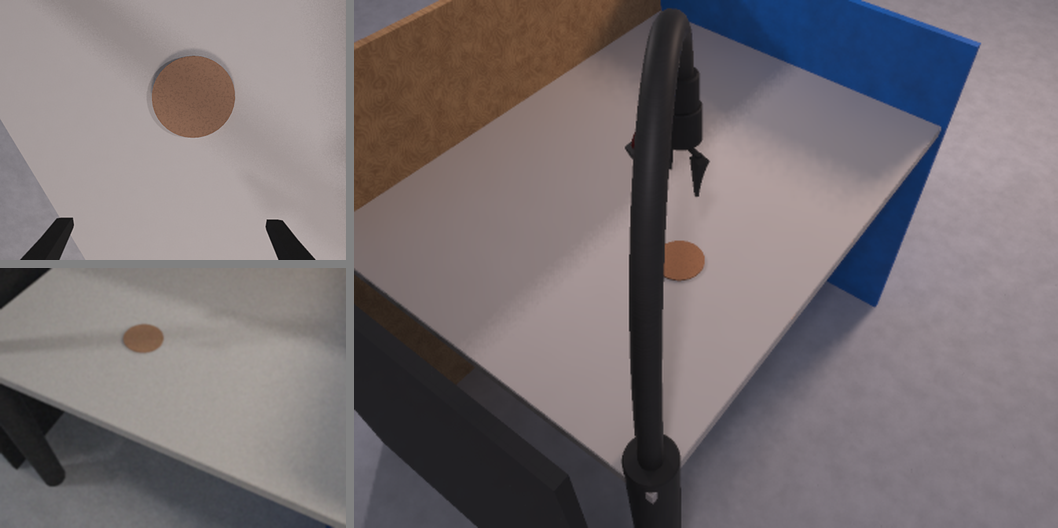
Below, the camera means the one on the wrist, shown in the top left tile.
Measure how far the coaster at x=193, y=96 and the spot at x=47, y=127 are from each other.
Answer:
19.3 cm
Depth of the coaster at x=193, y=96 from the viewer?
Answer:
30.4 cm
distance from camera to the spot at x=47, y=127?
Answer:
33.4 cm
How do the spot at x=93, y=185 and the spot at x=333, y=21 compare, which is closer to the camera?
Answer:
the spot at x=333, y=21
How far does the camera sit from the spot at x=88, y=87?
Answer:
31.2 cm
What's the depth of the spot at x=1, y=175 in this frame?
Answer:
124.7 cm
